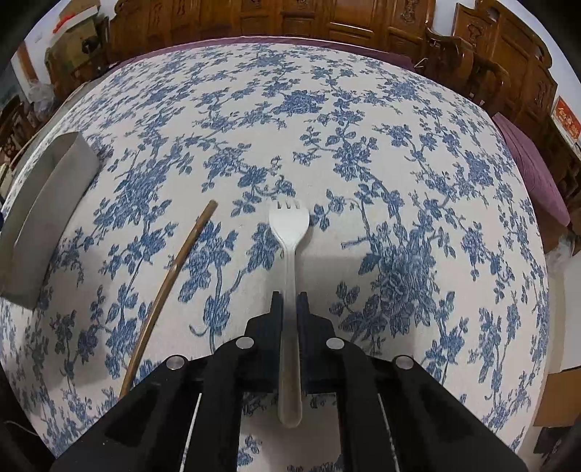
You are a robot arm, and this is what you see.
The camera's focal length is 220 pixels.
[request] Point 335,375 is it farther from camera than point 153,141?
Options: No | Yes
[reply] No
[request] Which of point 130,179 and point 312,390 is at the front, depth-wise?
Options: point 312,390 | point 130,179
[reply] point 312,390
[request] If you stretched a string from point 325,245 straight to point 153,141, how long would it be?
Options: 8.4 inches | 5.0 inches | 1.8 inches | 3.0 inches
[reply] 8.4 inches
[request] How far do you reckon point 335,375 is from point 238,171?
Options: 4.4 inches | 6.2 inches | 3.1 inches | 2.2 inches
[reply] 6.2 inches
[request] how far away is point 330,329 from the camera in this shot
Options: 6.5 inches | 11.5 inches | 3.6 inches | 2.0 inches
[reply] 3.6 inches
